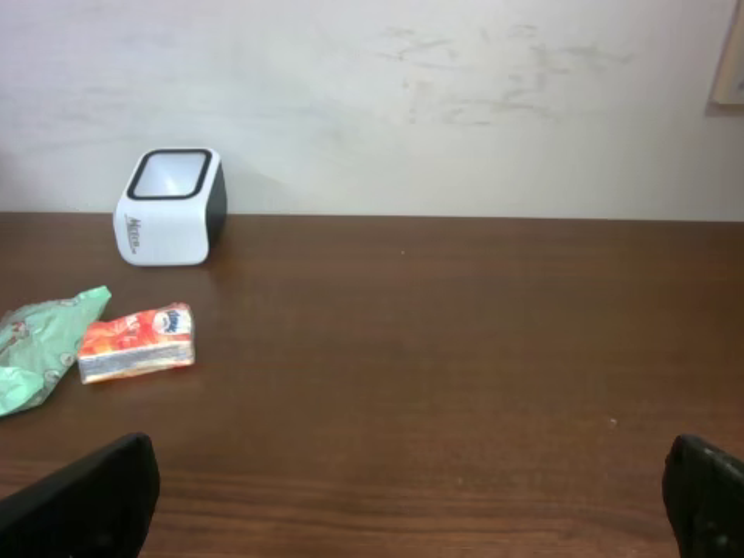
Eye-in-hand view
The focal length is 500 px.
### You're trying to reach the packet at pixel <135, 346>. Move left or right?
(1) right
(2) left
(2) left

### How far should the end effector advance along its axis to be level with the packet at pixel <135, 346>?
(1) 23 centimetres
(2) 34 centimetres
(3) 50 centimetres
(1) 23 centimetres

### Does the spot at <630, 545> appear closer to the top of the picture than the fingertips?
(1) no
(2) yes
(1) no

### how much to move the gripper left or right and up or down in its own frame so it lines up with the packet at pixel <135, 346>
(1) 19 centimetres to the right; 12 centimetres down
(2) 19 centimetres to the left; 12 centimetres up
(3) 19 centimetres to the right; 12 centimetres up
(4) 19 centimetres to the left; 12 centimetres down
(4) 19 centimetres to the left; 12 centimetres down

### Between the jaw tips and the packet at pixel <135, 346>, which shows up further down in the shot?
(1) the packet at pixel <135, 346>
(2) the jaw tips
(2) the jaw tips

